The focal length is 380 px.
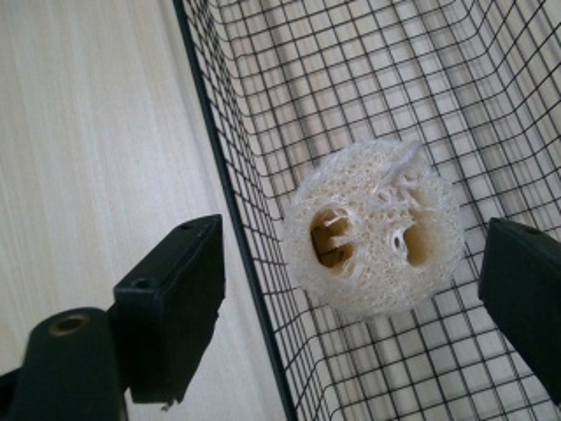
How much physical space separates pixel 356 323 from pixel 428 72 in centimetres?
15.0

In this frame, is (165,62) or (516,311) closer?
(516,311)

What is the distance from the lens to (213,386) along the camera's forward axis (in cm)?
21.0

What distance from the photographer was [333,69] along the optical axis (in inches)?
8.97

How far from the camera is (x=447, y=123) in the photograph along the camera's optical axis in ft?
0.69

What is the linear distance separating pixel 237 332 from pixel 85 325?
6.13 inches

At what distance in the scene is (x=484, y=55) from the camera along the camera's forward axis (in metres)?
0.21

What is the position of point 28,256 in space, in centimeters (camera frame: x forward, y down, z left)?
(24.4, 2.8, 15.1)

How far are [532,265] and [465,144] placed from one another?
151mm

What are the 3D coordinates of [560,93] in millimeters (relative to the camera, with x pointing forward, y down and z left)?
(186, -61, -146)

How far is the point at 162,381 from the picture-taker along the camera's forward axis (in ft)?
0.23

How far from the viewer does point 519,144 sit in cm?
20.0

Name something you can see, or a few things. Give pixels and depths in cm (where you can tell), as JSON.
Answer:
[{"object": "black wire basket", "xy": [234, 202]}, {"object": "pale loofah slice", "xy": [374, 228], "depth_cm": 12.8}]

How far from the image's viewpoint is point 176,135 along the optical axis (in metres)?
0.24

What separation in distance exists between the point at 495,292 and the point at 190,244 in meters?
0.07

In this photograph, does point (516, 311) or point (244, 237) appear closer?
point (516, 311)

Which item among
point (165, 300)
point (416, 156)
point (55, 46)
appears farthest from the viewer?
point (55, 46)

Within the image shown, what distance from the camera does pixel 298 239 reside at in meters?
0.13
